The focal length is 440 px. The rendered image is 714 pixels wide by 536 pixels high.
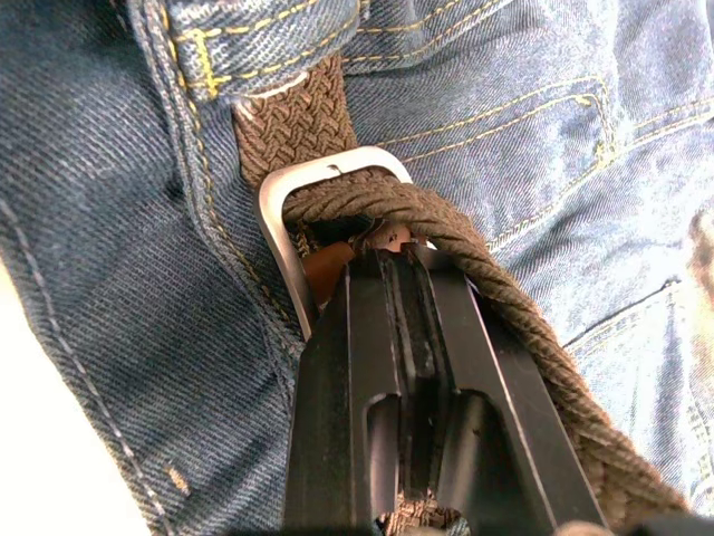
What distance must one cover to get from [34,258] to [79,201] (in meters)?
0.01

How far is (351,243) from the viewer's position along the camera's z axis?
0.317 ft

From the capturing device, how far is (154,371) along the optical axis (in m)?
0.10

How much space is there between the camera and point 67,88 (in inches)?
3.13

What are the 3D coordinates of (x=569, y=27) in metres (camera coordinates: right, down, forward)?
(0.086, -0.096, 0.178)

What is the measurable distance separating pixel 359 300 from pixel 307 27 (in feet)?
0.19

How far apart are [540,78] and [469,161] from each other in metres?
0.05

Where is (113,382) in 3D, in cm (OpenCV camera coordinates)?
(-5.4, 2.6, 9.6)

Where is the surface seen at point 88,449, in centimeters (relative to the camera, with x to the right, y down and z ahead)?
(-6.1, 4.2, 9.9)

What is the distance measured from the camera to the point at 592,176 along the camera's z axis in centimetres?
19.7

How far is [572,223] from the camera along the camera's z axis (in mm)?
191

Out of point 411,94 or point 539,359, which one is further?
point 411,94

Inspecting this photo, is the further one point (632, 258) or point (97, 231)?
point (632, 258)

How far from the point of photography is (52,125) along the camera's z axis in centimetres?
7.9

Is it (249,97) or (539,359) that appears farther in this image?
(249,97)

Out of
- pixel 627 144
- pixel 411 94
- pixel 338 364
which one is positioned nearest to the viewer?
pixel 338 364

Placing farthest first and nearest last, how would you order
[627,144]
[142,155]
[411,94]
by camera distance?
1. [627,144]
2. [411,94]
3. [142,155]

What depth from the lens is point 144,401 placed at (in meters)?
0.10

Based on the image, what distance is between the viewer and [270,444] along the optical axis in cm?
10.9

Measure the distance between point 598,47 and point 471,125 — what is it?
0.304 ft

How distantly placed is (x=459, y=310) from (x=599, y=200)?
0.17m

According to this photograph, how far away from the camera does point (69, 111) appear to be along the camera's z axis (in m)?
0.08

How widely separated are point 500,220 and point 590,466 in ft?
0.35
